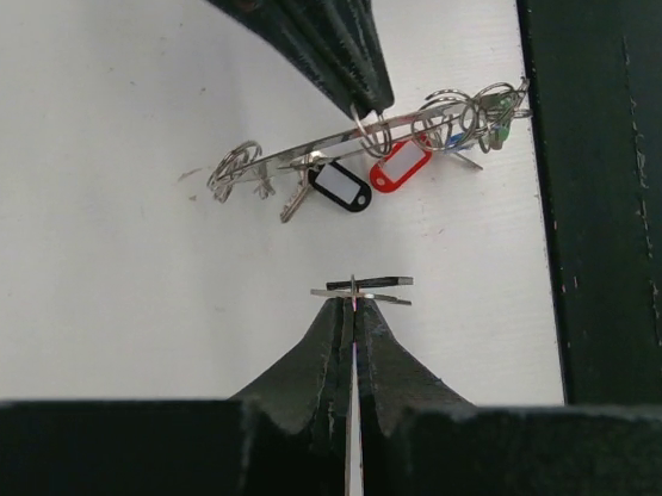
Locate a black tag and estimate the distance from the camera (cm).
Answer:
[342,186], 34.8 cm

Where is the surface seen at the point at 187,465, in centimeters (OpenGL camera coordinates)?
(-0.9, -1.3, -3.2)

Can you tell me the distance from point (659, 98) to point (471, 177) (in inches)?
5.31

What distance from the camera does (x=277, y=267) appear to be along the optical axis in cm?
35.7

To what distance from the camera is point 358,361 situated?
0.098m

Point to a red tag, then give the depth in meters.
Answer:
[398, 163], 0.344 meters

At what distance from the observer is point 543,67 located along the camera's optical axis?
0.334 meters

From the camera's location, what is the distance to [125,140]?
35.7 centimetres

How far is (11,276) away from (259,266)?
174 mm

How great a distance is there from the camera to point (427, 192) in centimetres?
34.6

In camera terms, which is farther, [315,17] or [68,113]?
[68,113]

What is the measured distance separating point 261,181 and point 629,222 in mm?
249

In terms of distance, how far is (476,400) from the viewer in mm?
357

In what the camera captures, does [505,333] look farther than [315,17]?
Yes

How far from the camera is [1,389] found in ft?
1.243

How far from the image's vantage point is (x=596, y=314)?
34.6cm

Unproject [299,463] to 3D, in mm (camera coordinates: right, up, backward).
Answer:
(-3, -19, -47)

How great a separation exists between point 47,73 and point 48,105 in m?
0.021
